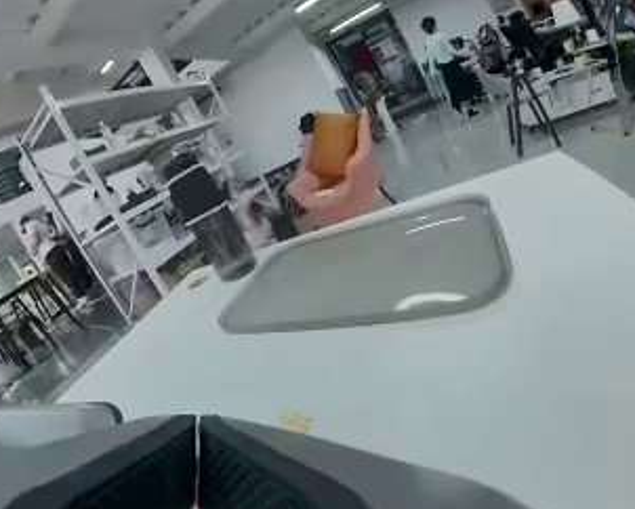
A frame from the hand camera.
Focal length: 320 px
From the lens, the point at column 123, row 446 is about 7 centimeters away.
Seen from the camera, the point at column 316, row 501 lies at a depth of 7 centimeters.
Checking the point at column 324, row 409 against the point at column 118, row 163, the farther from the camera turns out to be the point at column 118, row 163.
